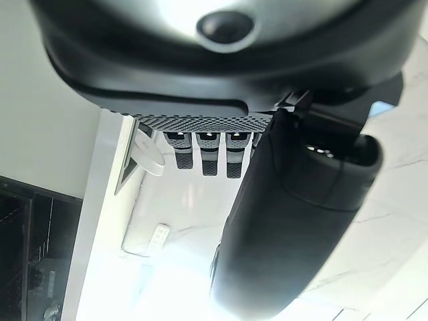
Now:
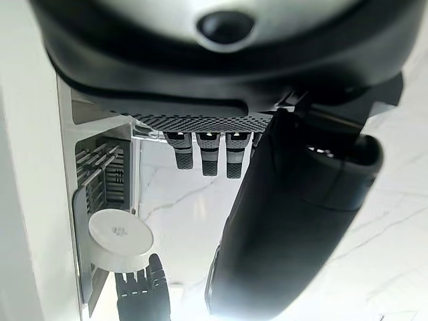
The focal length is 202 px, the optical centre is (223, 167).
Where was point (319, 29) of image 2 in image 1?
on the gripper
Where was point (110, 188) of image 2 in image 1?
hidden
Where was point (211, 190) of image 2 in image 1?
hidden
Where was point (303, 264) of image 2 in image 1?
on the gripper
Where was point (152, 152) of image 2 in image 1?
hidden
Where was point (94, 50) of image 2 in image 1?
on the gripper
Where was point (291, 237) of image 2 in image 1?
on the gripper
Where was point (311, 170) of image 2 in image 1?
on the gripper
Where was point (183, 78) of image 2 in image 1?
on the gripper
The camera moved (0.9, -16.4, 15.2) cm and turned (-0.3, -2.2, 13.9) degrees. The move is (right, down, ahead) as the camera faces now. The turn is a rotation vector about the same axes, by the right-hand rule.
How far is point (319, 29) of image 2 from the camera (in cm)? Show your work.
In image 1: it moves with the camera, so can't triangulate
Depth by eye ~ 4.5 cm
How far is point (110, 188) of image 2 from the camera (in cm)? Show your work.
In image 1: hidden, so can't triangulate
Depth by eye ~ 55.9 cm
